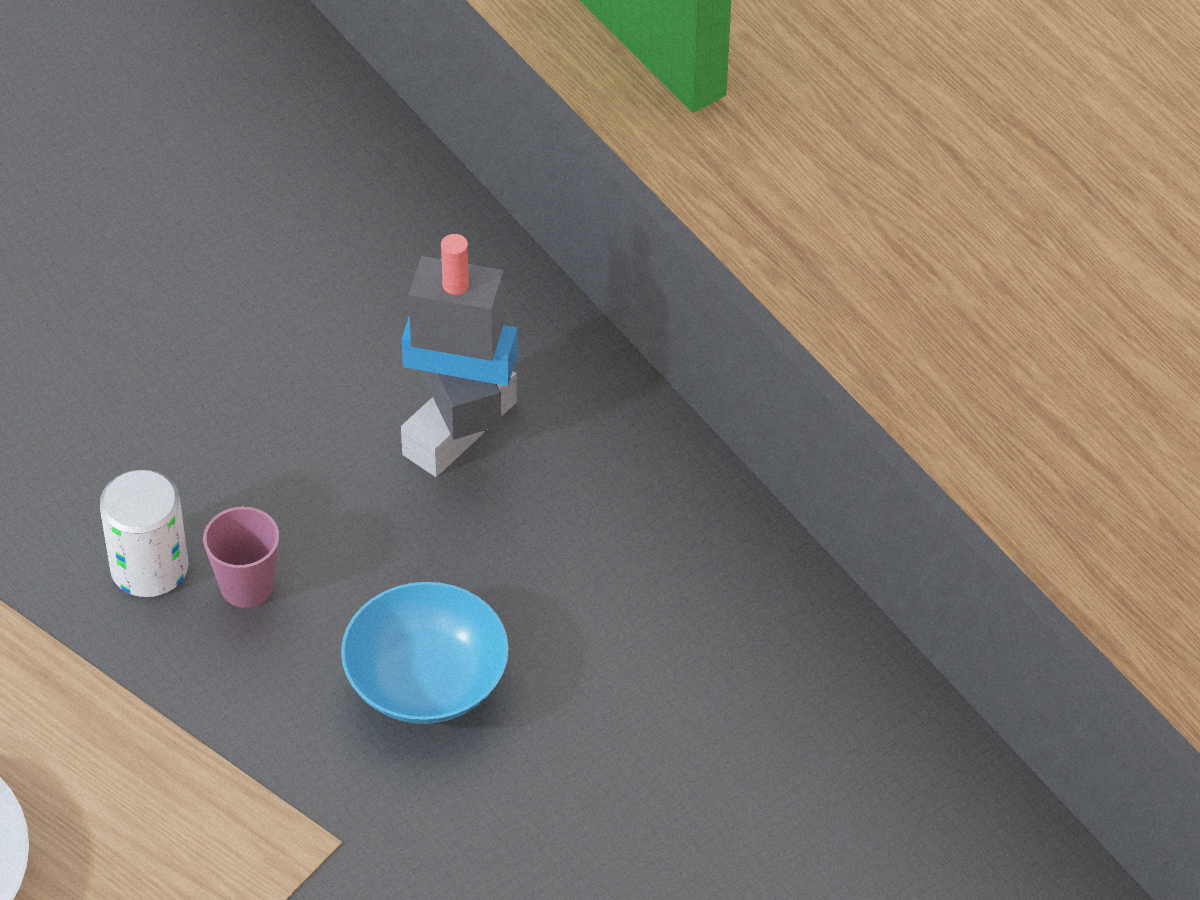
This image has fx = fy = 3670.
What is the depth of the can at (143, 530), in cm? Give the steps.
True size ≈ 12.4 cm
Endpoints: (135, 470), (152, 596)
Apparent size = √((152 − 135)² + (596 − 470)²) = 127 px
Distance from the camera = focal length × true size ÷ apparent size = 3670 × 12.4 ÷ 127 = 358.3 cm
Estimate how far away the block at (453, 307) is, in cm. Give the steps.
True size ≈ 9.0 cm
Endpoints: (409, 300), (503, 316)
Apparent size = √((503 − 409)² + (316 − 300)²) = 95 px
Distance from the camera = focal length × true size ÷ apparent size = 3670 × 9.0 ÷ 95 = 347.7 cm
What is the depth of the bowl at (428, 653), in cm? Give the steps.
True size ≈ 15.3 cm
Endpoints: (341, 653), (507, 653)
Apparent size = 507 − 341 = 166 px
Distance from the camera = focal length × true size ÷ apparent size = 3670 × 15.3 ÷ 166 = 338.3 cm
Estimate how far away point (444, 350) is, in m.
3.474
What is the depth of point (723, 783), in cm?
334.8
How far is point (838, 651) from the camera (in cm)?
343.9
